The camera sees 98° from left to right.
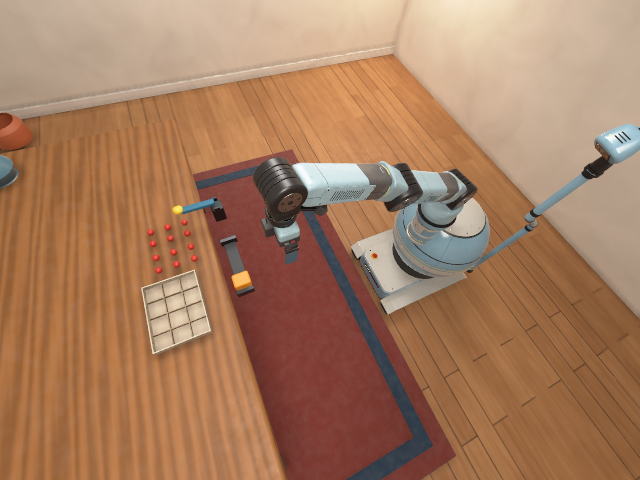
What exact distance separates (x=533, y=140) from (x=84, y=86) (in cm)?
392.3

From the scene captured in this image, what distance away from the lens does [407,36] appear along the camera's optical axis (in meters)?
3.22

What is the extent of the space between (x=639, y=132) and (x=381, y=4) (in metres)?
3.13

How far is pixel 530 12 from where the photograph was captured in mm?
2084

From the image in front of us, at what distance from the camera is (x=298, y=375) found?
5.548 feet

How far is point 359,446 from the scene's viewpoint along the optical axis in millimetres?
1551

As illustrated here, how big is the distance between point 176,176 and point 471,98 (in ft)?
9.16

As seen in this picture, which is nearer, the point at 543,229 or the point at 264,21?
the point at 543,229

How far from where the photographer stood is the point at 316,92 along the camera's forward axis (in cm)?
302.0

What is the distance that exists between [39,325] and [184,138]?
1.97 m

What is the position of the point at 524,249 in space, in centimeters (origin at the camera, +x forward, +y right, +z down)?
(229.1, 167.1, 7.8)

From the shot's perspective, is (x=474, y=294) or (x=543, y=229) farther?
(x=543, y=229)

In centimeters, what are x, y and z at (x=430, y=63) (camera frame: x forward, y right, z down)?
(305.0, 120.2, -192.0)

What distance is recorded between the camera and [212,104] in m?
2.79

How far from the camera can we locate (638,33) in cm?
164.2

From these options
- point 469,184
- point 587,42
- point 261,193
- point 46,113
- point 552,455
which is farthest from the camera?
point 46,113

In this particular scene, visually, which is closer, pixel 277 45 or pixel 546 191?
pixel 546 191

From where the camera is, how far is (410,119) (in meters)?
2.94

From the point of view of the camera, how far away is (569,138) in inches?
83.39

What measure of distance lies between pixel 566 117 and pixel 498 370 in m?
1.91

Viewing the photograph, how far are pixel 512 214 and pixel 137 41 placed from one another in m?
3.55

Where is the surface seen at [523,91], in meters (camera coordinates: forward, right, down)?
(2.301, 1.670, -1.219)

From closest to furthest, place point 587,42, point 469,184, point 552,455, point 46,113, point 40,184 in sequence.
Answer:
point 469,184 < point 40,184 < point 552,455 < point 587,42 < point 46,113
